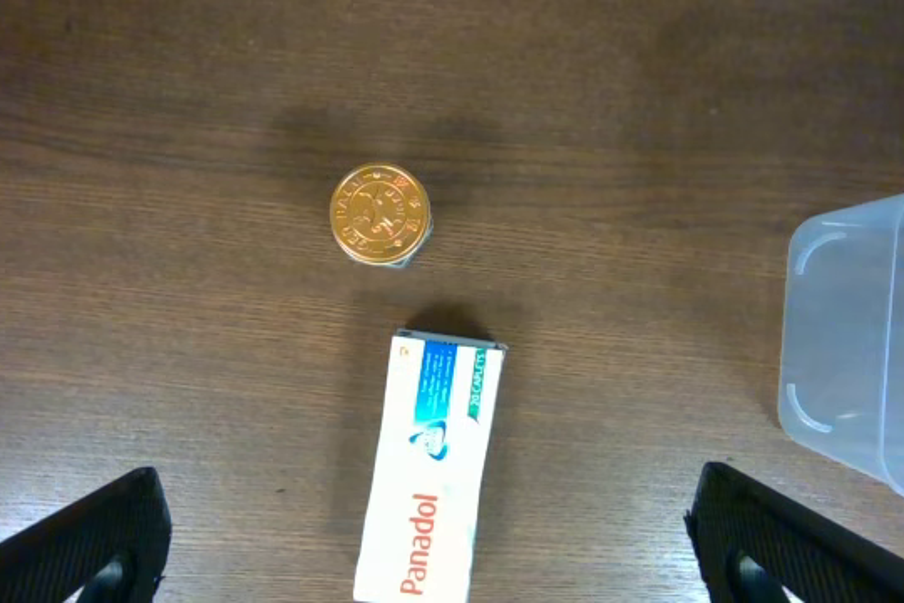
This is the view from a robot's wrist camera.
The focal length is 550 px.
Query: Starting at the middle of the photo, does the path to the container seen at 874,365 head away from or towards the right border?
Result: towards
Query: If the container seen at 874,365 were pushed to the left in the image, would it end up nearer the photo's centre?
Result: yes
